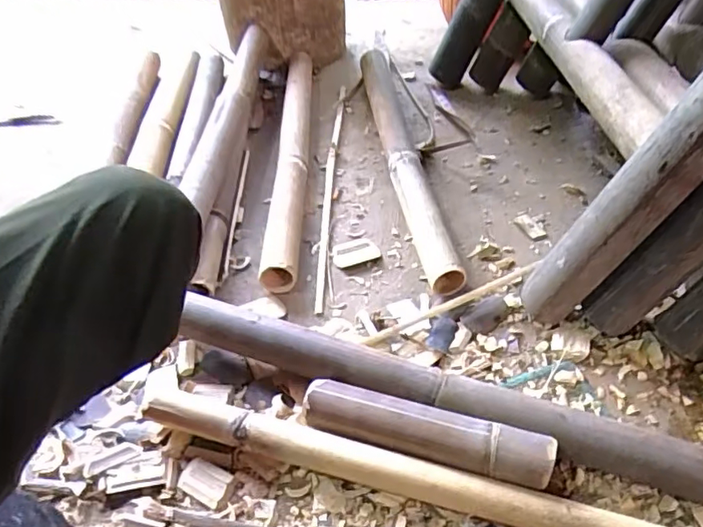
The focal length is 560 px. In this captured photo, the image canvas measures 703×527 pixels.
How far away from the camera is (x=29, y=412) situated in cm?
41.2

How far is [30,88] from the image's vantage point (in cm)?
119.9

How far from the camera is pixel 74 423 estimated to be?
25.21 inches

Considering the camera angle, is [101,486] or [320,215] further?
[320,215]

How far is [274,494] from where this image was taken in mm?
572

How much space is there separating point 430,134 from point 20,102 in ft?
2.541

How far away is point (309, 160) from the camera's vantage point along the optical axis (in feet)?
3.097

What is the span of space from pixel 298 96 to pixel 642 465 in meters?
0.839

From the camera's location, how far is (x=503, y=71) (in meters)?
1.107

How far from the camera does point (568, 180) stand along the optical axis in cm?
92.9

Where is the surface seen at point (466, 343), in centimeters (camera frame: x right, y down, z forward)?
(14.8, 10.3, 69.6)

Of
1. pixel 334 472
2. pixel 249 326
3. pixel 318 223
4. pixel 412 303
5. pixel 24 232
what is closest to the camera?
pixel 24 232

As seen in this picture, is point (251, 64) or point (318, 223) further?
point (251, 64)

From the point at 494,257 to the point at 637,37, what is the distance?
13.75 inches

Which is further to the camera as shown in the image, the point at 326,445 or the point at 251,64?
the point at 251,64

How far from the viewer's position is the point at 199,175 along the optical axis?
32.99 inches

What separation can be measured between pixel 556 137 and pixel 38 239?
2.857ft

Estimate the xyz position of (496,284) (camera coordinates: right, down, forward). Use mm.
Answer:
(196, 30, 739)

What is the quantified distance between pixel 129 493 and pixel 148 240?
0.304m

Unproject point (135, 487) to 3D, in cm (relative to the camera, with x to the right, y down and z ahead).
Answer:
(-22.3, 23.4, 57.8)

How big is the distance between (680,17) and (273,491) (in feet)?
2.599

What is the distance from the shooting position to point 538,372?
0.662m

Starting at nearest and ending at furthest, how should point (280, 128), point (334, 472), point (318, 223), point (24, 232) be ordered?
point (24, 232), point (334, 472), point (318, 223), point (280, 128)
